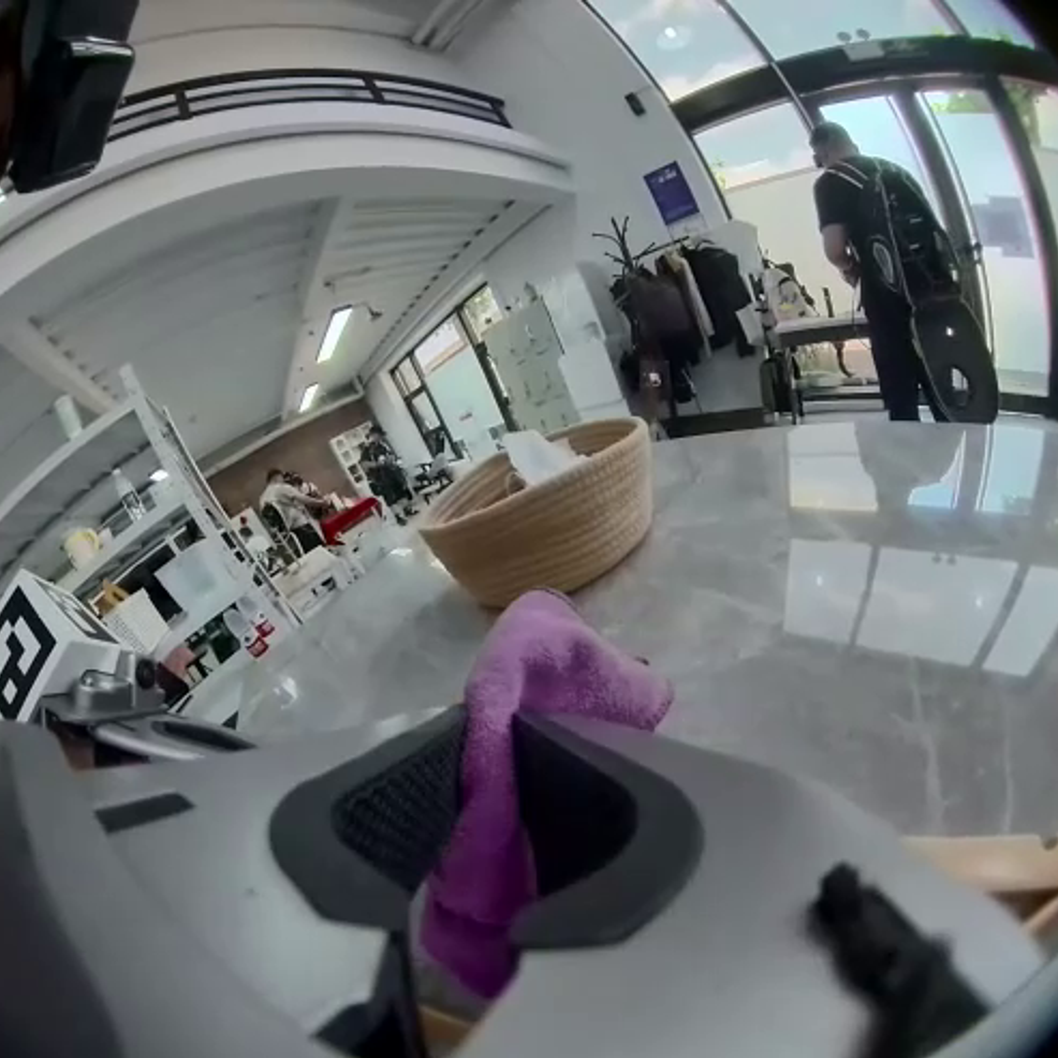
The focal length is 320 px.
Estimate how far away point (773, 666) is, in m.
0.127
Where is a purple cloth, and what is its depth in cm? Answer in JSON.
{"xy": [544, 662], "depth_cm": 10.7}
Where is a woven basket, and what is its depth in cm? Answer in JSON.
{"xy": [559, 533], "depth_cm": 22.4}
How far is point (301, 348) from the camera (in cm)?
311.9
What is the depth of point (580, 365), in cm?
253.3
